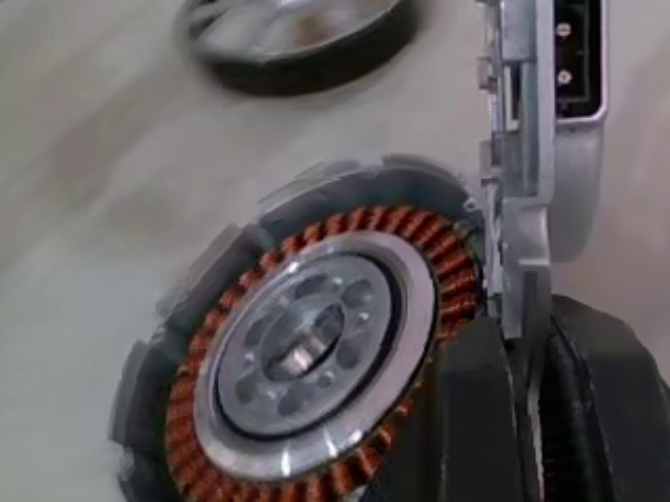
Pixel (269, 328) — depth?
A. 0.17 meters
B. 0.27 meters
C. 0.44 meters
A.
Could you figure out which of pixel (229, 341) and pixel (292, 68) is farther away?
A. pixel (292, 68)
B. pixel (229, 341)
A.
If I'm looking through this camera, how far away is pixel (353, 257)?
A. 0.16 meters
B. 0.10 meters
A.
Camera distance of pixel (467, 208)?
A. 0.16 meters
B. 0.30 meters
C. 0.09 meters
A.
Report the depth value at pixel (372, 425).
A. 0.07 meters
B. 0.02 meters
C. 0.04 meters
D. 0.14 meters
D.
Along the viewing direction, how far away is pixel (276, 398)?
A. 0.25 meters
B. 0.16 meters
B.
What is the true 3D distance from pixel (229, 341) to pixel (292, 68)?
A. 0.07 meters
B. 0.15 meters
B.
